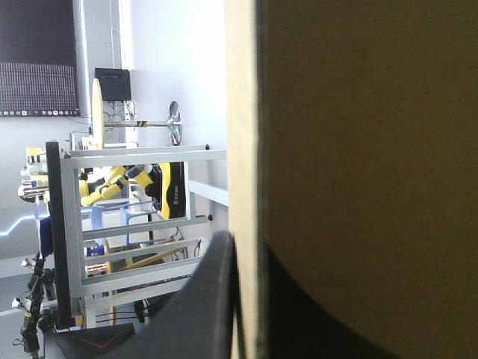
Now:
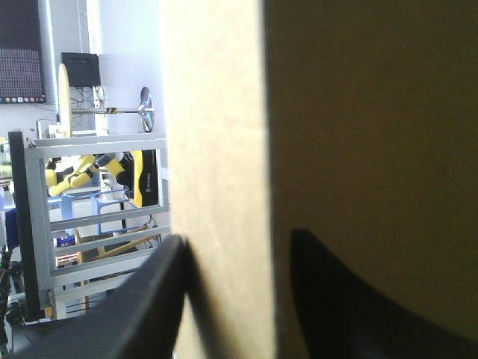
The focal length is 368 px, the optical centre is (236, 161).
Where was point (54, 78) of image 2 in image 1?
[88, 93]
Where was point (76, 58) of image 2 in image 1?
[109, 74]
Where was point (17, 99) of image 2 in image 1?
[53, 112]
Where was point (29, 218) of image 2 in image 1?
[63, 226]
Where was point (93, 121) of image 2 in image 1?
[124, 134]
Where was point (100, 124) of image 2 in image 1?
[130, 137]
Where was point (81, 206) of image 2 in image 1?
[110, 217]
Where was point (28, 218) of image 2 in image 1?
[61, 227]
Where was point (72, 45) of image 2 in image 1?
[105, 61]
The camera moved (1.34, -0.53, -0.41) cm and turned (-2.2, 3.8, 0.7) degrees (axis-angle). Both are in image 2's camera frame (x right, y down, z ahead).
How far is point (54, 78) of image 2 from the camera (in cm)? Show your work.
In image 1: (88, 93)
Lens distortion: small
With the camera's turn undone = (88, 93) rotated by (2.2, -3.8, -0.7) degrees = (57, 78)
Disparity in x = 57 − 54 = 3 px, too small to triangulate
Estimated depth ≈ 387.0 cm
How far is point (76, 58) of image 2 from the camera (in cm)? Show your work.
In image 1: (109, 74)
Lens distortion: small
With the camera's turn undone = (109, 74) rotated by (2.2, -3.8, -0.7) degrees = (78, 58)
Disparity in x = 78 − 76 = 2 px, too small to triangulate
Estimated depth ≈ 366.2 cm
